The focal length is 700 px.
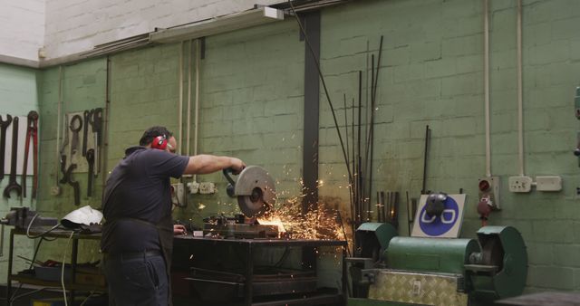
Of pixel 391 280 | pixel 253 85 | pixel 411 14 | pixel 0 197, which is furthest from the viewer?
pixel 0 197

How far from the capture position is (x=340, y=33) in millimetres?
4742

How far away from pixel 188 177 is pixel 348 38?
1805 millimetres

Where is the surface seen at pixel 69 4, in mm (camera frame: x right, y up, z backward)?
(-2165, 1462, -6906)

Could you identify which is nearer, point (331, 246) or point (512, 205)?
point (512, 205)

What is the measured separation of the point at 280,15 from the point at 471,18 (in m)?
1.42

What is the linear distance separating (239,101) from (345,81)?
39.6 inches

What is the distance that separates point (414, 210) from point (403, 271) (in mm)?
653

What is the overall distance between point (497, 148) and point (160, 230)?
192 cm

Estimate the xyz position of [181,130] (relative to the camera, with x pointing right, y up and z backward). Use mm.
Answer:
(-876, 180, -5695)

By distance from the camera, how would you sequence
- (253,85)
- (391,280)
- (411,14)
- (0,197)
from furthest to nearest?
(0,197) → (253,85) → (411,14) → (391,280)

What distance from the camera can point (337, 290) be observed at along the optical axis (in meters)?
4.55

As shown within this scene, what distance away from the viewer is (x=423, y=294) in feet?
11.5

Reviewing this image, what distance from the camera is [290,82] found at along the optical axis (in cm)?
499

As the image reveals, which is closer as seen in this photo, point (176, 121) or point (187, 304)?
point (187, 304)

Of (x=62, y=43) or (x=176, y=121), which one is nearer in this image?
(x=176, y=121)

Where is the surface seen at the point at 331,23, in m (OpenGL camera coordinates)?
(0.28, 0.89, -4.80)

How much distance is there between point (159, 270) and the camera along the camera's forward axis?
3.77 metres

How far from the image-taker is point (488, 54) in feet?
13.1

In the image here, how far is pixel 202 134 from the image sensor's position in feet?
18.3

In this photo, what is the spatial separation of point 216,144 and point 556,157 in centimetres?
266

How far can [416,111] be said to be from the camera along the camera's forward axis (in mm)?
4309

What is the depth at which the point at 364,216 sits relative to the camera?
4453 millimetres
